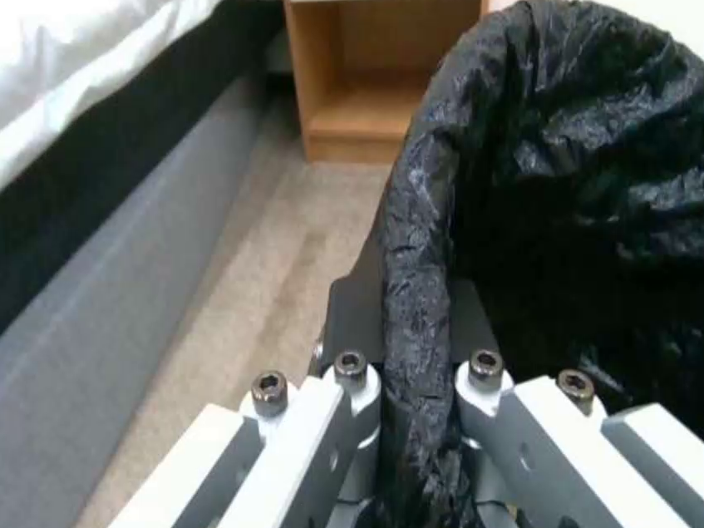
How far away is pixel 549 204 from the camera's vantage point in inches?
6.50

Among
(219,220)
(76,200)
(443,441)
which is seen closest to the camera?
(443,441)

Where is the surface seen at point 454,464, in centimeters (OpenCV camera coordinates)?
(2.3, 3.3, 8.9)

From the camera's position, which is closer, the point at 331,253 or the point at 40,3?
the point at 40,3

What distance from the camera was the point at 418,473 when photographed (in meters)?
0.088

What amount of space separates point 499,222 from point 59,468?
541 mm

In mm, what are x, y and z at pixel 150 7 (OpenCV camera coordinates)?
(-252, -239, 507)

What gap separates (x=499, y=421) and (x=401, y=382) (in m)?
0.023

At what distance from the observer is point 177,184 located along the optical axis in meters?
0.674

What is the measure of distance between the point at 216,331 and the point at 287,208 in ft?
0.898

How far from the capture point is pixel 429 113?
0.129 meters

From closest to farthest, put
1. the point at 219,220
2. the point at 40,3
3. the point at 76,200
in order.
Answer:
the point at 40,3, the point at 76,200, the point at 219,220

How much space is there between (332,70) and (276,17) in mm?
169

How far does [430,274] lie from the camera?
0.353 ft

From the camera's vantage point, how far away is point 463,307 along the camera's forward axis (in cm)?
11.5

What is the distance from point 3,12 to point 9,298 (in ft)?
0.703

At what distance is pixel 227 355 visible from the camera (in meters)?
0.638

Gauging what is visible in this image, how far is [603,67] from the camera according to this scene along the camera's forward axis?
0.147 meters

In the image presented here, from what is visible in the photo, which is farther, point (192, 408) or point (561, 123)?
point (192, 408)

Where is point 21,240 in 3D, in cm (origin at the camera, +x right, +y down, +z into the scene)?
(-35.3, -1.9, 43.6)

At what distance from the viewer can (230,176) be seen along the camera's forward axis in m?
0.881

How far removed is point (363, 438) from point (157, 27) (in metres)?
0.566

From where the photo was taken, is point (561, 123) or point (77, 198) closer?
point (561, 123)
